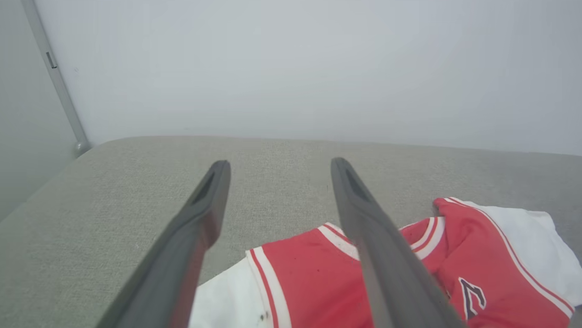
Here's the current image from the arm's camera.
Of the spot at pixel (362,109) and the spot at pixel (574,250), which has the smaller depth?
[a] the spot at pixel (362,109) [b] the spot at pixel (574,250)
[b] the spot at pixel (574,250)
how much further back is the spot at pixel (317,222) compared to the spot at pixel (355,186)
[a] 0.046 metres [b] 0.218 metres [c] 0.101 metres
[b] 0.218 metres
Could you estimate how far the spot at pixel (310,35) is from the camera?
[a] 0.157 metres [b] 0.290 metres [c] 0.534 metres
[c] 0.534 metres
Guess how far the spot at pixel (112,74) is from the lens.
[a] 0.389 metres [b] 0.579 metres
[b] 0.579 metres
What distance is the spot at pixel (500,223) from the camera at?
[a] 0.627 metres [b] 0.311 metres [c] 0.154 metres
[b] 0.311 metres
Find the real distance, not the image one, between the spot at pixel (112,74) and the spot at pixel (355,186).
[a] 0.146 metres [b] 0.318 metres [c] 0.067 metres [d] 0.693 metres
[d] 0.693 metres
